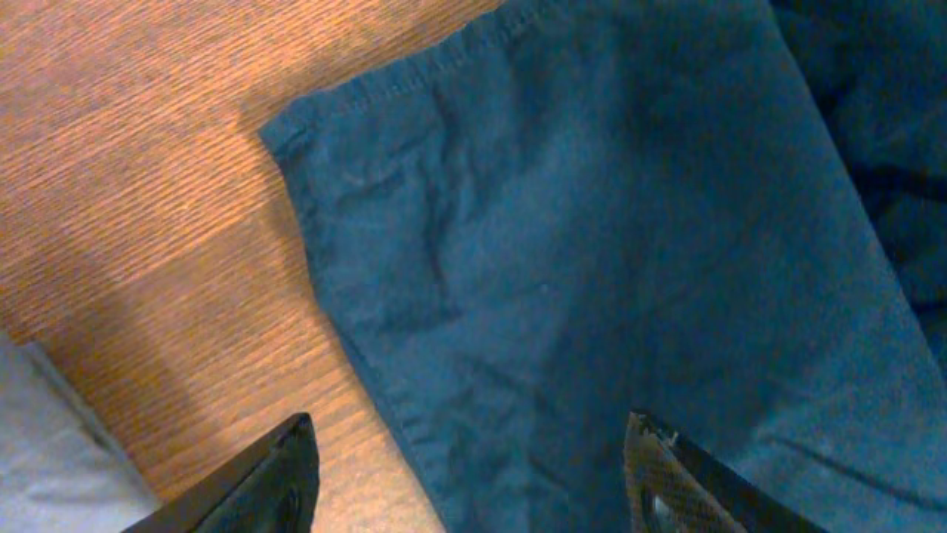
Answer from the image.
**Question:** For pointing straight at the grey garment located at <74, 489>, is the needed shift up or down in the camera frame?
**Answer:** Down

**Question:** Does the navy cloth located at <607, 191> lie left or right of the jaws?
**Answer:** Right

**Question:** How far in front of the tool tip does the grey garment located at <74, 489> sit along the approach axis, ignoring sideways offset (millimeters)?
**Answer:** 41 millimetres

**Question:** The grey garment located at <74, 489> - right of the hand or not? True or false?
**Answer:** False

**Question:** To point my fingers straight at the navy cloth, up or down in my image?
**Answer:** Up

